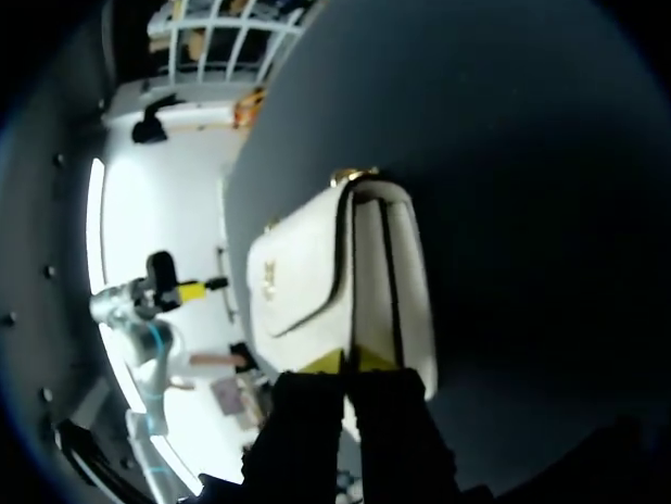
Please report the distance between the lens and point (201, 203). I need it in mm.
2348 mm
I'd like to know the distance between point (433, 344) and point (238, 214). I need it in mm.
637 mm
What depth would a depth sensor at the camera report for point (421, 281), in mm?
126 mm
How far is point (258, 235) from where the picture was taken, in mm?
433 mm
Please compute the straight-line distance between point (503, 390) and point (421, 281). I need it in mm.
81 mm
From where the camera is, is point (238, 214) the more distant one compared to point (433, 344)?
yes
